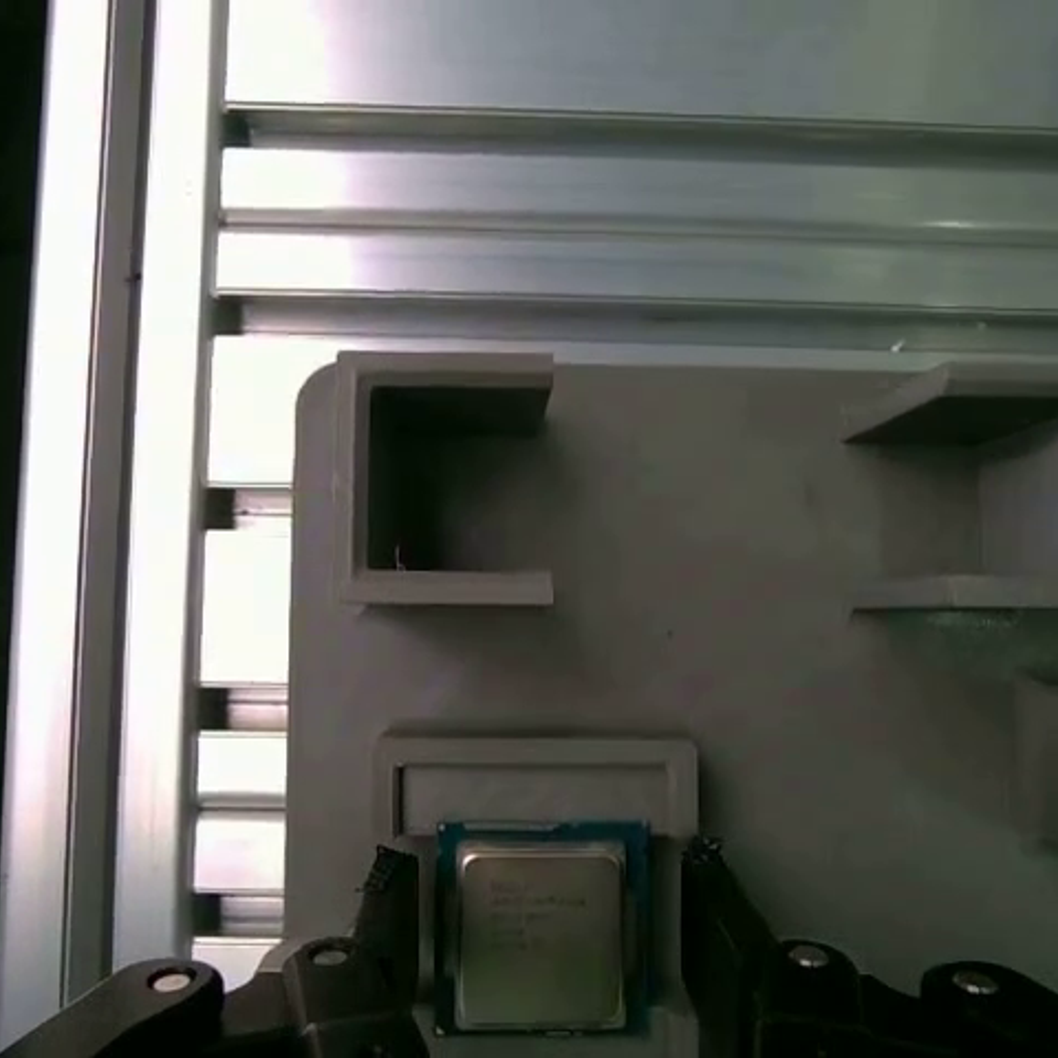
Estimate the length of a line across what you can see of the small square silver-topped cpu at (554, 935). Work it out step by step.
Real size ≈ 2.9 cm
Edge pixels: (452, 935), (622, 935)
Size in pixels = 622 - 452 = 170 px
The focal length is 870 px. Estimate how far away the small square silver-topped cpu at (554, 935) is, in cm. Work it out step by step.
Distance = focal length × real size / size in pixels = 870 × 2.9 / 170 = 14.8 cm
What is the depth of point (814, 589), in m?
0.170
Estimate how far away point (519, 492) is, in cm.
17.0
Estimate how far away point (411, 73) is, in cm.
18.3
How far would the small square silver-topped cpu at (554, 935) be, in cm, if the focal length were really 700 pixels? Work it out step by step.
Distance = focal length × real size / size in pixels = 700 × 2.9 / 170 = 11.9 cm
